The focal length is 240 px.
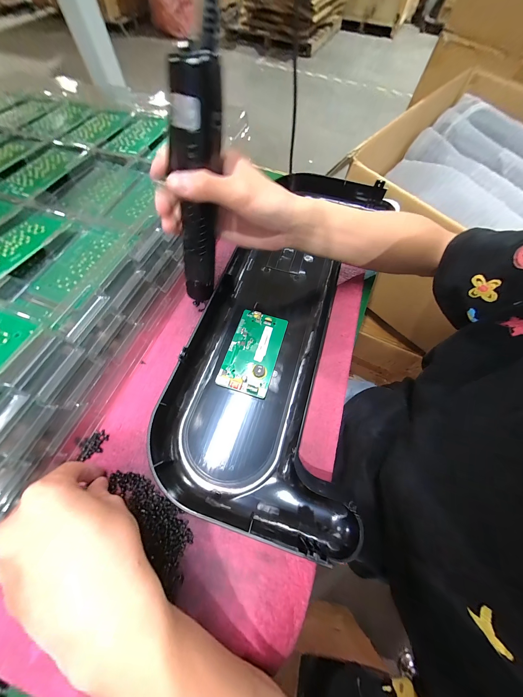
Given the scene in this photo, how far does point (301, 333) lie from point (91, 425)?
318mm

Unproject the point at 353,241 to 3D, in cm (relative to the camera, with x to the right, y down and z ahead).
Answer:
(10.4, -12.2, 27.1)

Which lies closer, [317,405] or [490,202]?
[317,405]

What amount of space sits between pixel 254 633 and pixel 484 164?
92.3 centimetres

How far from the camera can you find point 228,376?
27.8cm

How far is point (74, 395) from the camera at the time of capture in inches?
9.05

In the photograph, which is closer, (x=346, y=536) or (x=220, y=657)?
(x=220, y=657)

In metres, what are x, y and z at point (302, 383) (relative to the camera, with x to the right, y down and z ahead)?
(0.049, 0.042, 0.281)

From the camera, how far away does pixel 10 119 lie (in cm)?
35.4

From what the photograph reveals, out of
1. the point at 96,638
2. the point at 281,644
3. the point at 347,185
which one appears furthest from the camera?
the point at 347,185

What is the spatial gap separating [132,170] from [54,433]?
0.331 meters

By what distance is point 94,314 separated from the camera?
0.219 m

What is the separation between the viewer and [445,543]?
0.723 feet

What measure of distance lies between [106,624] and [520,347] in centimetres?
38.8

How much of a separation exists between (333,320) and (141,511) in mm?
304

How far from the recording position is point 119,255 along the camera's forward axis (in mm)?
252

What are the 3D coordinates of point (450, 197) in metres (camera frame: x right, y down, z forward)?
(0.444, -0.355, 0.560)

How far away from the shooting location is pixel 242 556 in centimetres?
21.4

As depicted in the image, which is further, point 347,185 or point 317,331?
point 347,185

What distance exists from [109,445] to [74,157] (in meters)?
0.374

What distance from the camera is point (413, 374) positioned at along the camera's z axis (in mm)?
675

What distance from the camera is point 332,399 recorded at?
0.279m

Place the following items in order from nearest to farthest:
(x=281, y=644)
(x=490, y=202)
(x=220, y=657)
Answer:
(x=220, y=657) → (x=281, y=644) → (x=490, y=202)
